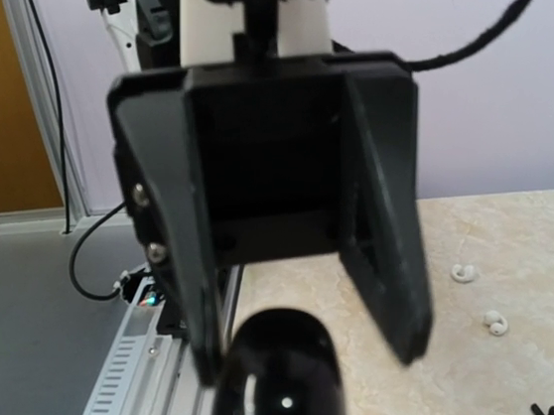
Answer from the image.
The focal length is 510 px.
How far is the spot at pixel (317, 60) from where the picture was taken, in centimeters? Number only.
16.9
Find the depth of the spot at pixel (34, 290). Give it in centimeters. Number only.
64.7
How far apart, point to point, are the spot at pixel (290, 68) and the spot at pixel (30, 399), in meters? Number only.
0.474
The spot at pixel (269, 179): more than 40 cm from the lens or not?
no
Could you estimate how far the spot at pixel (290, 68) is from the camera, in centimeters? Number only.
16.0
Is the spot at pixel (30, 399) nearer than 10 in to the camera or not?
no
